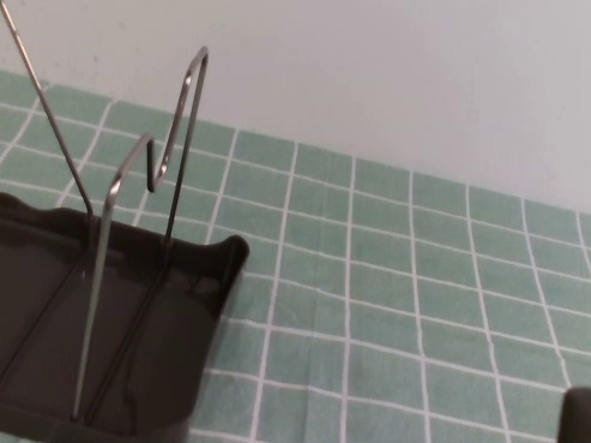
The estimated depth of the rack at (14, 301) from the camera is 399 millimeters.
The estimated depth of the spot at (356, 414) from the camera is 389 millimeters.
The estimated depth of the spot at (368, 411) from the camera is 394 millimeters.
